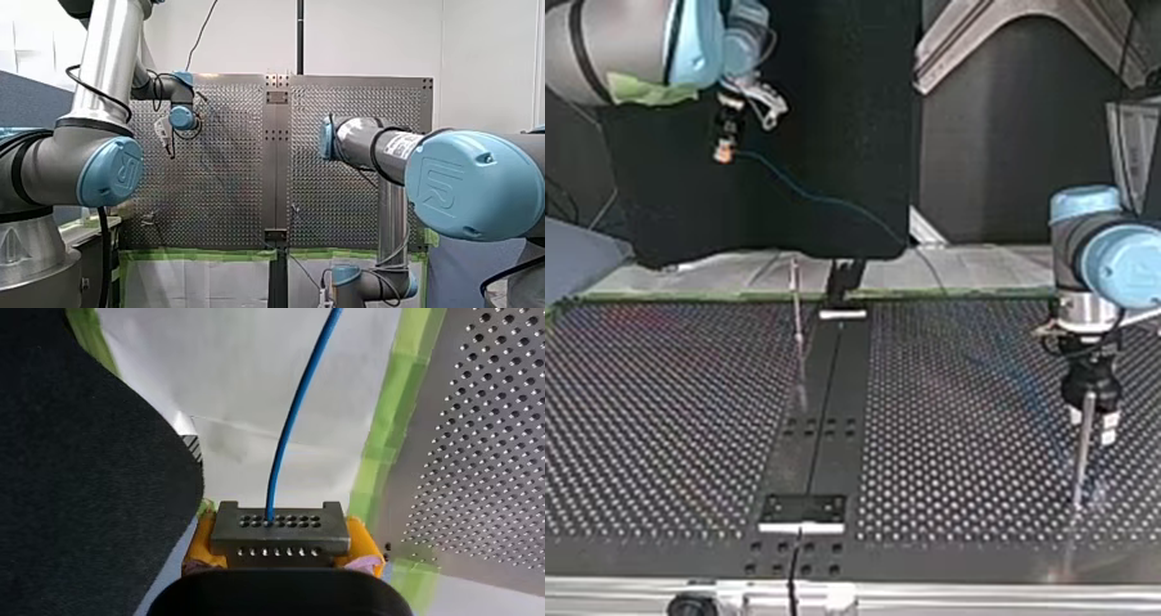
What's the camera depth reading for the surface at <498, 453>? Roughly is fine.
46 cm or so.
farther from camera: the surface at <84, 427> or the surface at <169, 569>?
The surface at <169, 569>, by depth.
Which has the lower depth value, the surface at <338, 397> or the surface at <252, 420>?
The surface at <338, 397> sits closer.
